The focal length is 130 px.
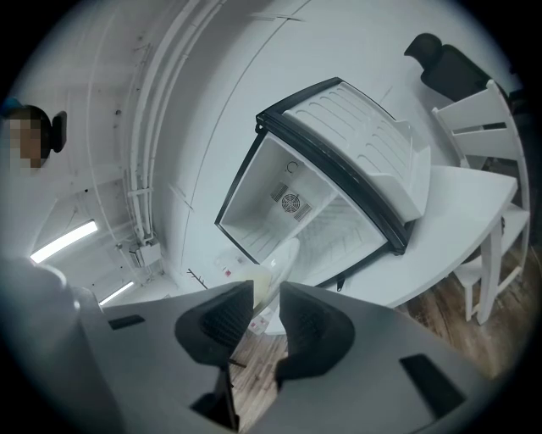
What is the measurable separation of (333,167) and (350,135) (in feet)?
0.404

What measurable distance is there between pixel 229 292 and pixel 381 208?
0.297 metres

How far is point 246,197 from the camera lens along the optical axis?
0.487 meters

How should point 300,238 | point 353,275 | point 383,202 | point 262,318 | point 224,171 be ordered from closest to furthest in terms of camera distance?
point 383,202
point 353,275
point 300,238
point 224,171
point 262,318

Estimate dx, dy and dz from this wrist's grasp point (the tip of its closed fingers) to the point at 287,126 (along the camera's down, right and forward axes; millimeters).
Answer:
(-242, 48, 125)

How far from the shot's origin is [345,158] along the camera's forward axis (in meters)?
0.217

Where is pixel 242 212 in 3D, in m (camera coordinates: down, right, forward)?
(-0.023, -0.116, 0.573)

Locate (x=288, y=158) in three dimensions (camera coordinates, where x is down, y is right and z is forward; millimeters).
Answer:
(-239, 82, 483)

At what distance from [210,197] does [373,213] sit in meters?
1.516

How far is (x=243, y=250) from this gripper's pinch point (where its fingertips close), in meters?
0.389

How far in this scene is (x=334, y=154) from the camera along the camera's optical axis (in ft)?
0.719

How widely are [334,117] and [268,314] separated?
1.798m

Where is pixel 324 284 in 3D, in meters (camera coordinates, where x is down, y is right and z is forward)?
(0.221, 0.187, 0.374)

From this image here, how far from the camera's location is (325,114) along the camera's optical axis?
256 millimetres

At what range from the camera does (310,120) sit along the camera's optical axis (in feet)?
0.800

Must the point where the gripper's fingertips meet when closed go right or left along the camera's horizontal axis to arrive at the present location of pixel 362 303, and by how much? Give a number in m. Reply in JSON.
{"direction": "right", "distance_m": 0.064}

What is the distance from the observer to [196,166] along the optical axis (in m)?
1.345

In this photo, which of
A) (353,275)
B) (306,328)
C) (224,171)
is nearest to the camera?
(306,328)

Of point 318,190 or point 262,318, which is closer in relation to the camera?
point 318,190

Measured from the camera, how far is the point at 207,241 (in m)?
1.756

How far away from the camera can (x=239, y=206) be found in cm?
50.0

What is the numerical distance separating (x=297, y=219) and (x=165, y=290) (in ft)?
16.326

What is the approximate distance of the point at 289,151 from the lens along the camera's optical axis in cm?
29.2

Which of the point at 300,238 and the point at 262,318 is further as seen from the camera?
the point at 262,318

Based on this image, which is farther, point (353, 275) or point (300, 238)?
point (300, 238)

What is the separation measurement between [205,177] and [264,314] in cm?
179.9

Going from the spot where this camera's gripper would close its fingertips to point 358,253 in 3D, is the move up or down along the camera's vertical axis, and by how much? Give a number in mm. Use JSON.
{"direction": "down", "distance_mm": 48}
